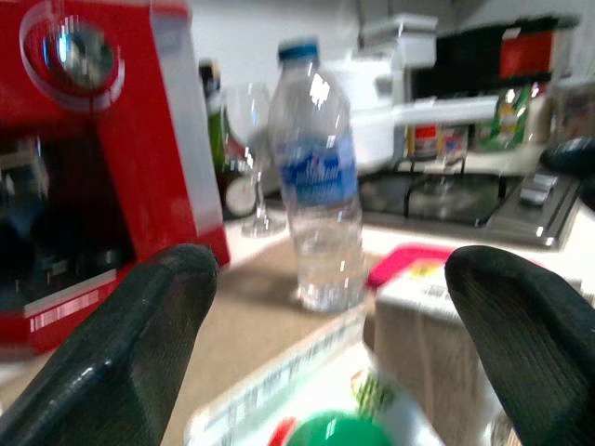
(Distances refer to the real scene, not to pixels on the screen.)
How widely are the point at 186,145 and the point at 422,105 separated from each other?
431 mm

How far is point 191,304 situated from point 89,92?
0.965ft

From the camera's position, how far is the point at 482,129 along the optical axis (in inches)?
33.79

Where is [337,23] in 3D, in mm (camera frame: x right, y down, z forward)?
(95, -490, 920)

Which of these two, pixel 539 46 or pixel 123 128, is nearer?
pixel 123 128

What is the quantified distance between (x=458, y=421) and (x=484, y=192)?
18.06 inches

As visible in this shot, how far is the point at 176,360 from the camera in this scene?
75 millimetres

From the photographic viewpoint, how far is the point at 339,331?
125mm

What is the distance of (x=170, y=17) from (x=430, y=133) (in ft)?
2.033

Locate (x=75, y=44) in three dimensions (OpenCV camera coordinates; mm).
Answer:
(-172, -139, 291)

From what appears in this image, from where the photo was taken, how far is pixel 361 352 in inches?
5.00

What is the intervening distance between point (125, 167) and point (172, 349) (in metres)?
0.308

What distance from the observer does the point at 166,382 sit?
0.234 feet

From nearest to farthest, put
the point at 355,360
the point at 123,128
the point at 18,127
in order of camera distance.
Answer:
the point at 355,360 → the point at 18,127 → the point at 123,128

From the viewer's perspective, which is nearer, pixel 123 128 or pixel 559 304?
pixel 559 304

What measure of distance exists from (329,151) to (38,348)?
277 mm

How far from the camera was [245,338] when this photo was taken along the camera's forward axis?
0.996 ft

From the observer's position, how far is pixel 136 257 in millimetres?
366

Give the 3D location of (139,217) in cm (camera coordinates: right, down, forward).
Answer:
(-14.9, -0.6, 35.7)

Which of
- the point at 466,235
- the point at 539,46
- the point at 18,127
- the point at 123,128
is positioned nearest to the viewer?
the point at 18,127

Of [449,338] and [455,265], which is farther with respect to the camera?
[449,338]

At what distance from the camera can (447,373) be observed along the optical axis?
5.77 inches

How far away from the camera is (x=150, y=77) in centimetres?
34.5
